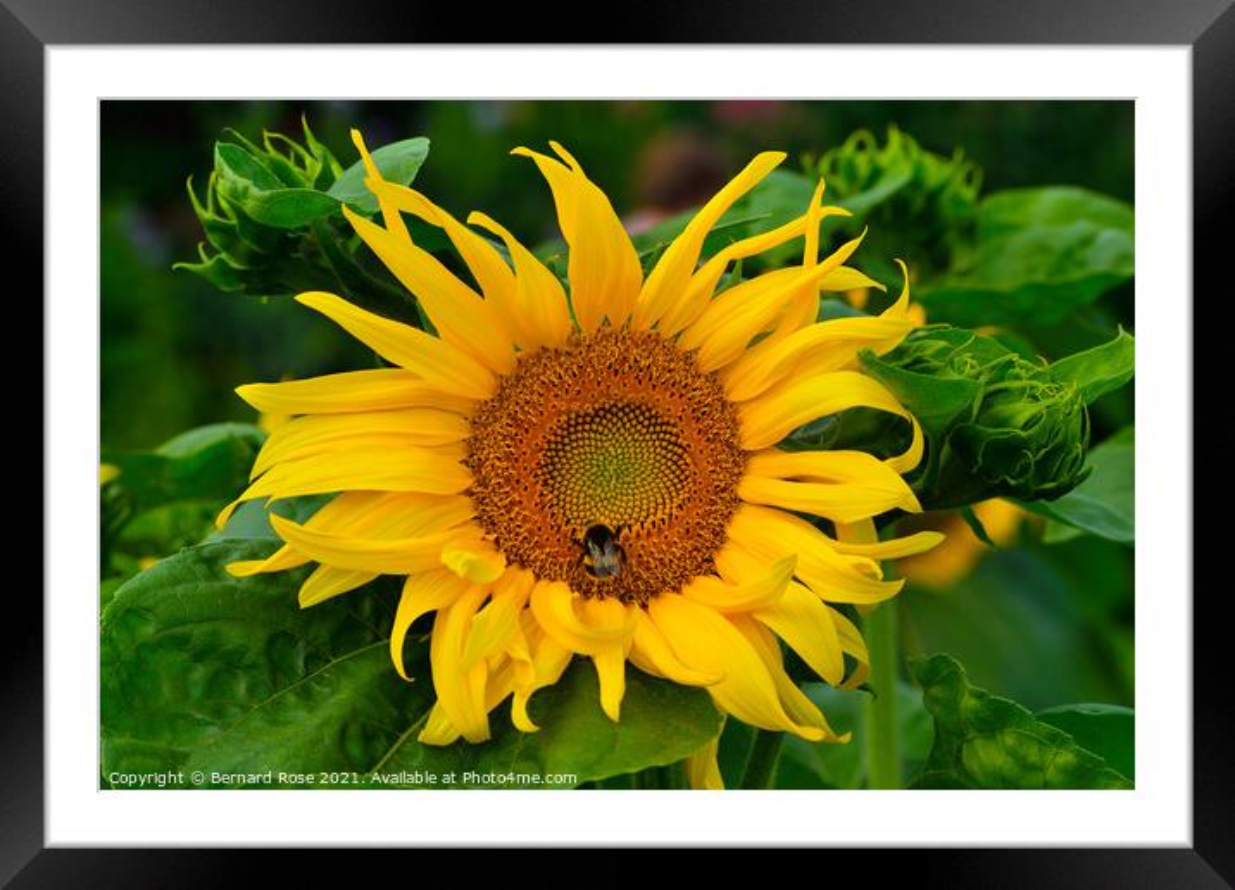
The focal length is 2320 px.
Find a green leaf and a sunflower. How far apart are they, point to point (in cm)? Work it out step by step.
Green leaf: pixel (338, 689), depth ~ 64.3 cm
Sunflower: pixel (597, 459), depth ~ 66.3 cm
Gap in the image plane ~ 9.5 cm
Depth gap = 66.3 - 64.3 = 2.0 cm
Straight-line distance = sqrt(gap in the image plane**2 + depth gap**2) = sqrt(9.5**2 + 2.0**2) = 9.7 cm
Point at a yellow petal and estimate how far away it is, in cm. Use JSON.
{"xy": [361, 475], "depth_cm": 63.6}
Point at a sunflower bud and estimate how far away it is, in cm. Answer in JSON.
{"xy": [294, 219], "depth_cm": 63.2}
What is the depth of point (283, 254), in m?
0.649
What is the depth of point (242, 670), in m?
0.646
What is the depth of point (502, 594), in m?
0.634
